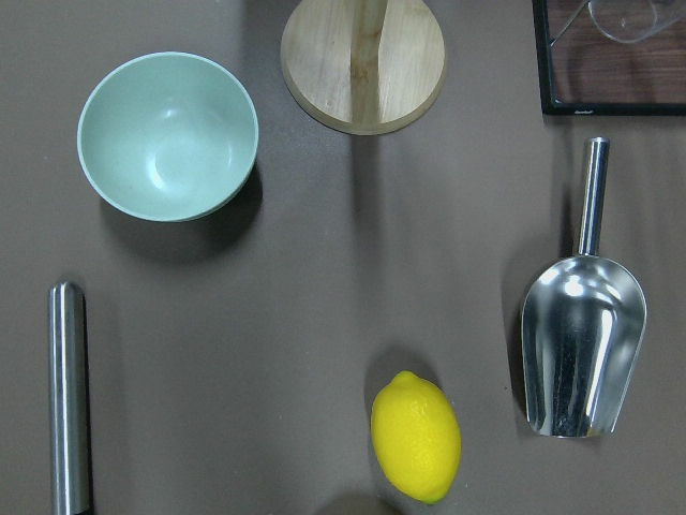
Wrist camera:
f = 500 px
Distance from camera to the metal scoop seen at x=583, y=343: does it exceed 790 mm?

No

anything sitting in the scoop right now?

No, the scoop is empty.

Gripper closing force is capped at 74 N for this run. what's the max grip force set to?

It's capped at 74 N.

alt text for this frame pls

Top-down view of a bowl, a lemon, a shiny scoop and a metal rod spread out on a brownish-grey surface.

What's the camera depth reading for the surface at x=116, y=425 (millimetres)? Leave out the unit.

389

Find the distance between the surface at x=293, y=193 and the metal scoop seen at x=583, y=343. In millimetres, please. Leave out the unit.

266

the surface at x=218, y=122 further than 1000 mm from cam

No

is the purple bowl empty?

Bowl's pale green, but yes, empty

